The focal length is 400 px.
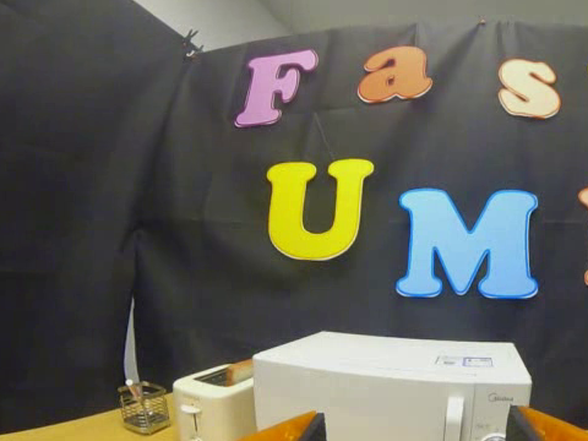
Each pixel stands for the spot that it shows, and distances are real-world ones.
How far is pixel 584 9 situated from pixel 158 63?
2524mm

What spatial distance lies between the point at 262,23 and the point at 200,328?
2485 millimetres

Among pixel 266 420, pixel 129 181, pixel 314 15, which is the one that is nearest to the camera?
pixel 266 420

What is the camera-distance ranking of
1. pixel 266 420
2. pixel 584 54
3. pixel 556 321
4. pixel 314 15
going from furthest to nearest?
pixel 314 15, pixel 584 54, pixel 556 321, pixel 266 420

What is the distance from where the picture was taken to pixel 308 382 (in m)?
0.511

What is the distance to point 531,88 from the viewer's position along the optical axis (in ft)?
3.035

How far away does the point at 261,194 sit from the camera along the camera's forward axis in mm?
1170

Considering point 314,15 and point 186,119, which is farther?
point 314,15

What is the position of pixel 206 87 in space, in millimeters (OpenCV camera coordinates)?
(-354, -556, 1406)

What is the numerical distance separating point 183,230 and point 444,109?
870 millimetres

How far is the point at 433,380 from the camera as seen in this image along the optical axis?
43.7 centimetres

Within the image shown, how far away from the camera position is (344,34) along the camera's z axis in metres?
1.261

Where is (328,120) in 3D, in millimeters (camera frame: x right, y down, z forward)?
(89, -337, 1156)

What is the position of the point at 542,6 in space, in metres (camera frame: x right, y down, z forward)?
(1.453, -1.707, 1.930)

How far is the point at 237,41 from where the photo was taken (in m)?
2.404

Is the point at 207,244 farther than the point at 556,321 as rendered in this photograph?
Yes

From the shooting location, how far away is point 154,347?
117.2cm

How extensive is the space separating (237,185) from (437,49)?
775 millimetres

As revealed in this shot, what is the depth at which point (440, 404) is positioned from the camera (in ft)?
1.398

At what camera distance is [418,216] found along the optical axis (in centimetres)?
95.0

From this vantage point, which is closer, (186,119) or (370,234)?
(370,234)

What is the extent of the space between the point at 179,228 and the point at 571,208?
111.8cm

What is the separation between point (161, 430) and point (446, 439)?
598mm
